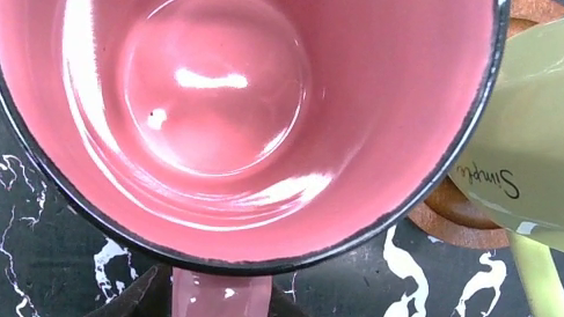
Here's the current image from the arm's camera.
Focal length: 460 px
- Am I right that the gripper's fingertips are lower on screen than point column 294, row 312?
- No.
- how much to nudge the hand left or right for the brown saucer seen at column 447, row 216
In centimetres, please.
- 10.8 cm right to line up with the brown saucer seen at column 447, row 216.
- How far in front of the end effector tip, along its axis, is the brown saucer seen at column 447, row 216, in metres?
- Around 0.048 m to go.
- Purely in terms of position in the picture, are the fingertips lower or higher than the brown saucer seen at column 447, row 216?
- In the picture, the fingertips appear lower than the brown saucer seen at column 447, row 216.
